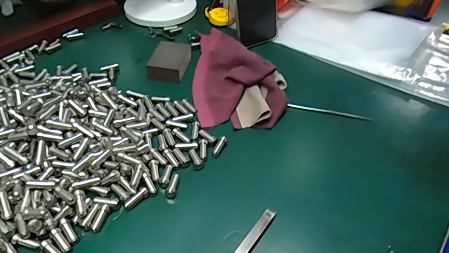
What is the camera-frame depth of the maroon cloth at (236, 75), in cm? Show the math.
Edge pixels: (213, 28), (213, 127)
Actual span across the view ~ 14.7 cm
Span in pixels = 127 - 28 = 99 px
Focal length ~ 340 px
Distance = focal length * actual span / span in pixels = 340 * 14.7 / 99 = 50.5 cm
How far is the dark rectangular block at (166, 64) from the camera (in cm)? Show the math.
Edge pixels: (147, 62), (189, 62)
Actual span across the view ~ 6.5 cm
Span in pixels = 189 - 147 = 42 px
Distance = focal length * actual span / span in pixels = 340 * 6.5 / 42 = 52.6 cm
